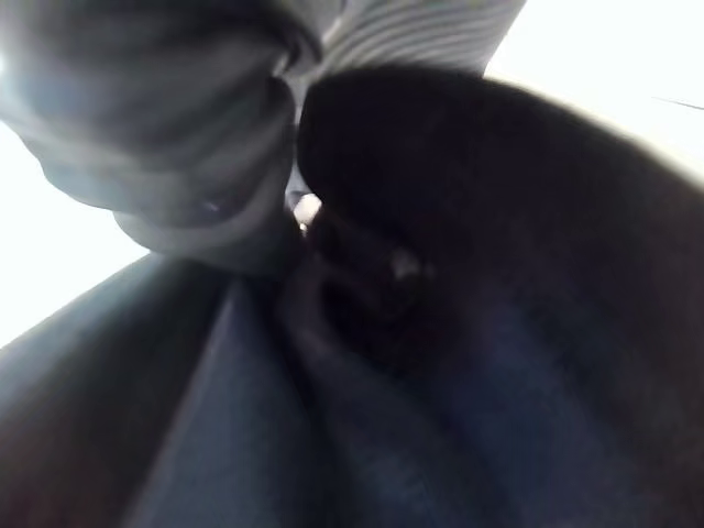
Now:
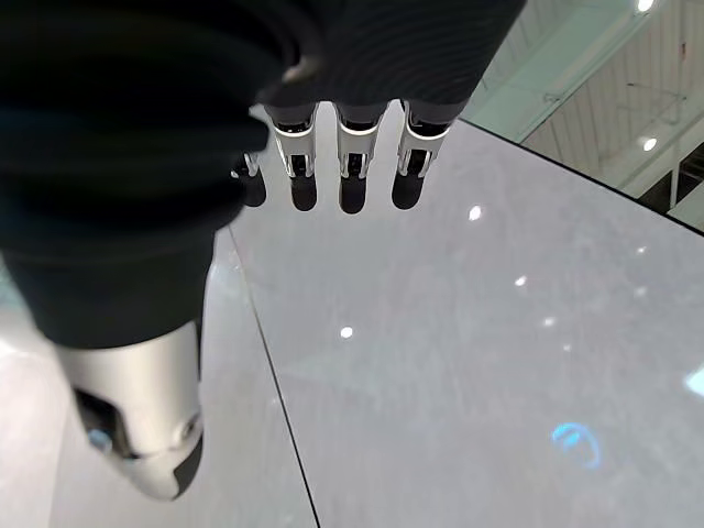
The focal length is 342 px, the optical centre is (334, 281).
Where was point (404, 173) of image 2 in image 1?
moved
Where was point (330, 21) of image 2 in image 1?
moved
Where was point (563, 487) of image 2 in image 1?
out of view
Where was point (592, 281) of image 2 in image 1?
out of view
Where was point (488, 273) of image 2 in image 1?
out of view
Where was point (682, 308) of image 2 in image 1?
out of view
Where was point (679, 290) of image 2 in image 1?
out of view
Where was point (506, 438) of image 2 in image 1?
out of view
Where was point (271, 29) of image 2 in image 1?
on the gripper
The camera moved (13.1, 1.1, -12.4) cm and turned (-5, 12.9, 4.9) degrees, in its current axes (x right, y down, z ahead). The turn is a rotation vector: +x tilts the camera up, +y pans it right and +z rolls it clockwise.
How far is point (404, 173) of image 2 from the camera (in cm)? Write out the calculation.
Same point in image 1: it moved, so can't triangulate
Depth: about 18.2 cm
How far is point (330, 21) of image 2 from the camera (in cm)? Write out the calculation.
Same point in image 1: it moved, so can't triangulate
Depth: about 6.9 cm
